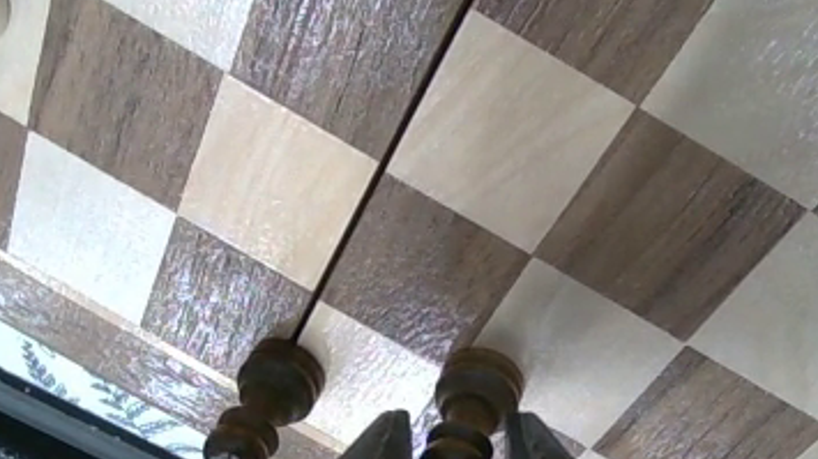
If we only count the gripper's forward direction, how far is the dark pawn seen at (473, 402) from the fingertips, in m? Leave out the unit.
0.009
